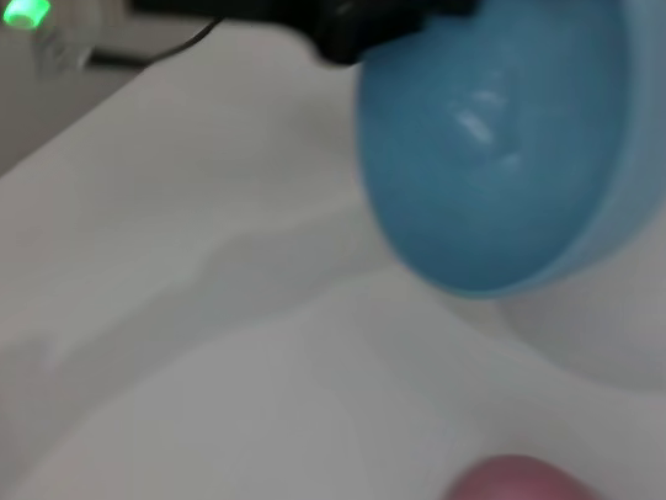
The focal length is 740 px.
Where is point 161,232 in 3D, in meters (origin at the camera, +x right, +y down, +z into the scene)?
(-0.124, -0.013, 0.541)

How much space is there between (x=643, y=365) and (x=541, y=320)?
5.2 cm

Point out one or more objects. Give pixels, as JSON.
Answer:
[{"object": "bowl", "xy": [516, 132]}]

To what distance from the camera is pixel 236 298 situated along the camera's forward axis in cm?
45.6

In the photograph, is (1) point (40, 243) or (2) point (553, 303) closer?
(2) point (553, 303)

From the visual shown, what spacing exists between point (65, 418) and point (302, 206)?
0.194 m

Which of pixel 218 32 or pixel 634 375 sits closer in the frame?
pixel 634 375

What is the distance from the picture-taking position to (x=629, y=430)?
303mm

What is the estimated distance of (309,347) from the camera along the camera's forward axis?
15.90 inches

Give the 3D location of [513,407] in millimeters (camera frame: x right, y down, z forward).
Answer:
(80, 69, 330)

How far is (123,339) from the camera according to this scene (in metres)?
0.473

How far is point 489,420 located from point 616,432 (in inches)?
2.07

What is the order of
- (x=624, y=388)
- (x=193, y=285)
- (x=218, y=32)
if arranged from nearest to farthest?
(x=624, y=388) < (x=193, y=285) < (x=218, y=32)

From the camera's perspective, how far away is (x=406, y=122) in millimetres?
348

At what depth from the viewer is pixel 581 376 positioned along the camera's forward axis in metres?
0.328

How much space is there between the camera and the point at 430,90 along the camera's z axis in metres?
0.341

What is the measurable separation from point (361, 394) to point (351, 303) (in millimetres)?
62

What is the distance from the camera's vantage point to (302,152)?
21.29 inches
